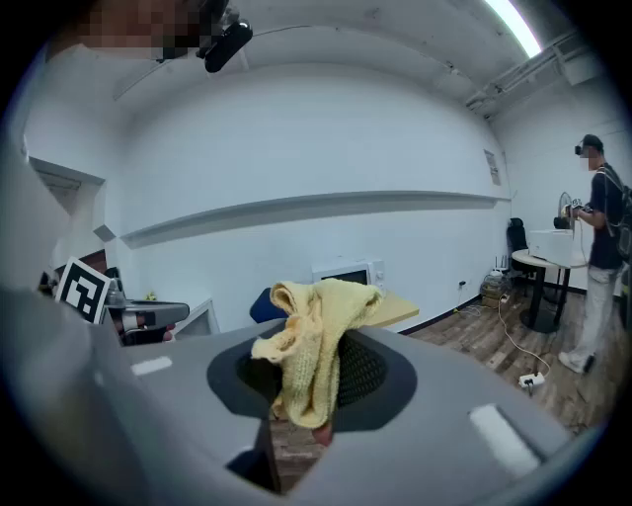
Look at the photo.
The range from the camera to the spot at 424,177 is 44 in.
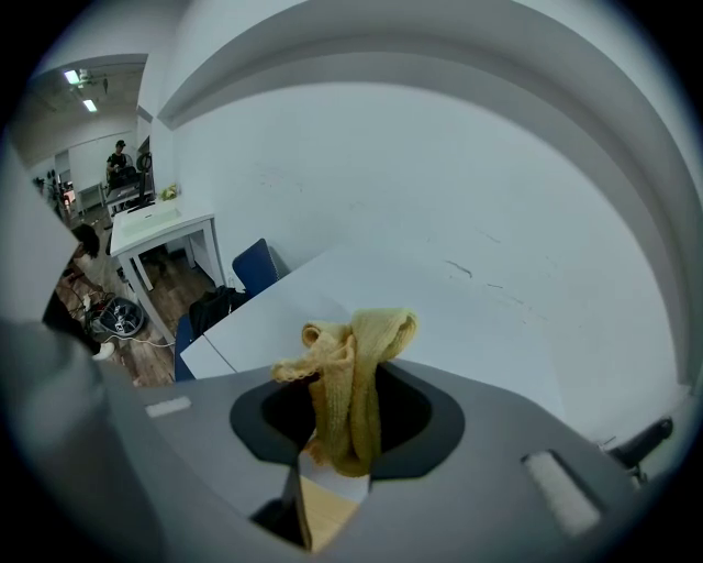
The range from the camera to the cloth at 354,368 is 3 in.
